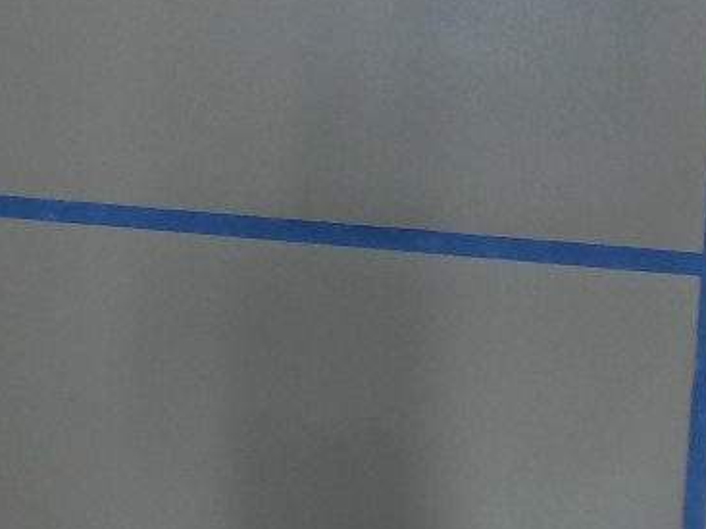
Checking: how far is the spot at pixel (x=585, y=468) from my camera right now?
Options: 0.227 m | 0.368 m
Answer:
0.368 m
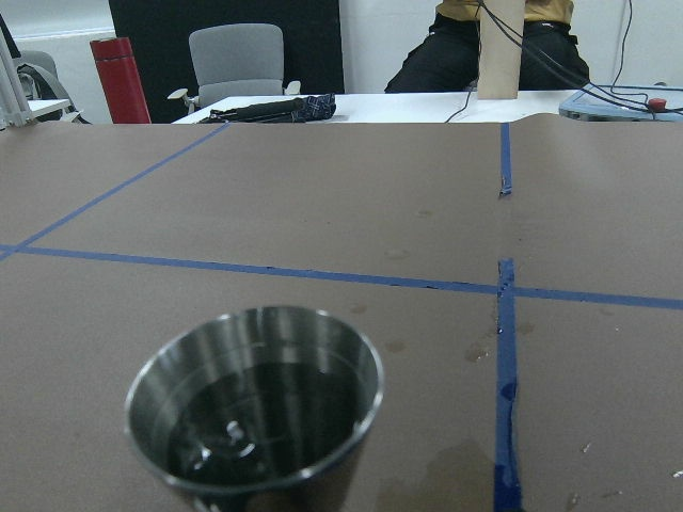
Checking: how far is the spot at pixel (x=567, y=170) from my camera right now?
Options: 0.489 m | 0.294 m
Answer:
0.489 m
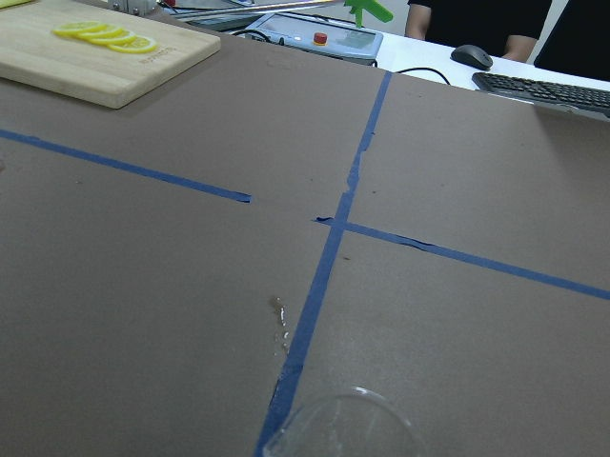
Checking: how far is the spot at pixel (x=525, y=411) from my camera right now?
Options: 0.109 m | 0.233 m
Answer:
0.233 m
